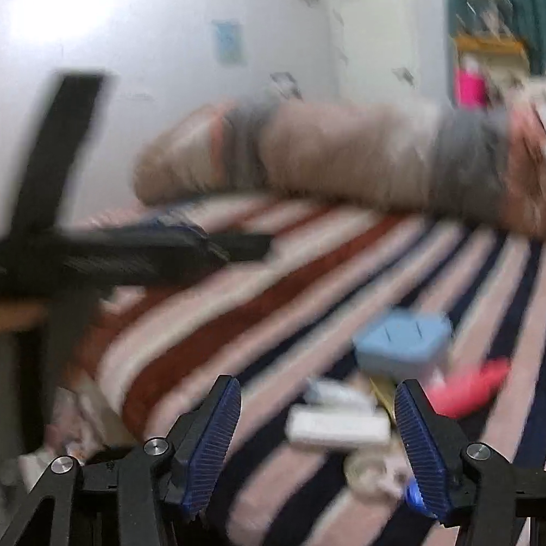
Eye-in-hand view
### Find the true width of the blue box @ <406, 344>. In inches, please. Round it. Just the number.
4

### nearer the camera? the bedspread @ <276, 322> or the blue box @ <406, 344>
blue box

